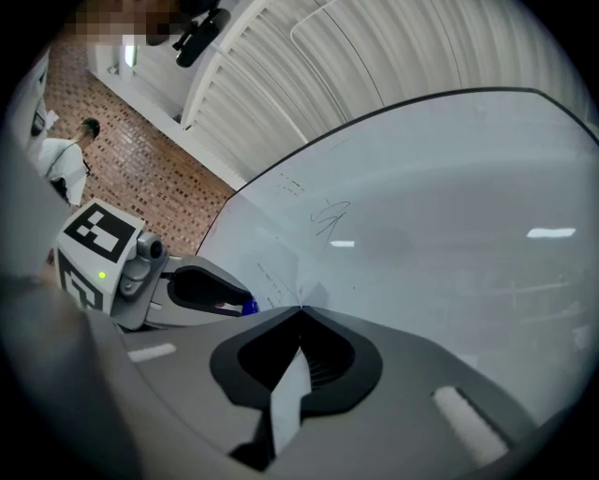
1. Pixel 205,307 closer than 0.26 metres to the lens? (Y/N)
Y
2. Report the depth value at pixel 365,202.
12.9 centimetres
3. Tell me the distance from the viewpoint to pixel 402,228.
9.4 centimetres
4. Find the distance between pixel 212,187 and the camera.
167.3 centimetres
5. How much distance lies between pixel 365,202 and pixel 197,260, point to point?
20.4 centimetres
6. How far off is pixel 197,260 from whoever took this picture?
15.2 centimetres
